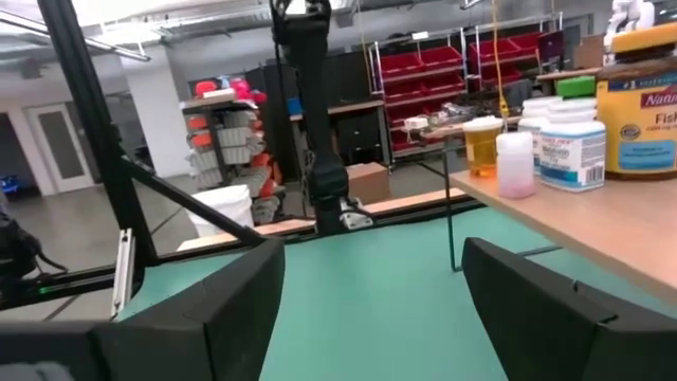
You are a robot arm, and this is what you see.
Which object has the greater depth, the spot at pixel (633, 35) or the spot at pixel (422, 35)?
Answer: The spot at pixel (422, 35), I'd say.
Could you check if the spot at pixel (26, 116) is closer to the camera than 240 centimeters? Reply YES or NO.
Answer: NO
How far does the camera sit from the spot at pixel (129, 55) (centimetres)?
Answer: 438 centimeters from the camera.
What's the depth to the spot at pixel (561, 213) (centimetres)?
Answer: About 28 centimeters from the camera.
